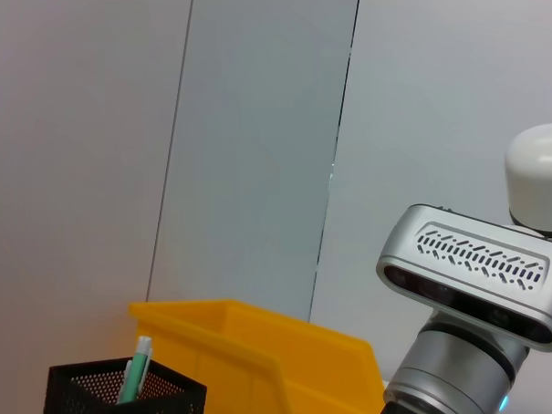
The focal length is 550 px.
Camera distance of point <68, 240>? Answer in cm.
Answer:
50.2 cm
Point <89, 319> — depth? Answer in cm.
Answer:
53.4 cm
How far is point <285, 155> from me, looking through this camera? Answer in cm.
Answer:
80.7 cm
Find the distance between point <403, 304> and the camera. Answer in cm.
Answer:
88.4 cm
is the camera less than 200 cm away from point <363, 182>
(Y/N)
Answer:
Y
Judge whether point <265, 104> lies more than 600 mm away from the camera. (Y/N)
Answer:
Y
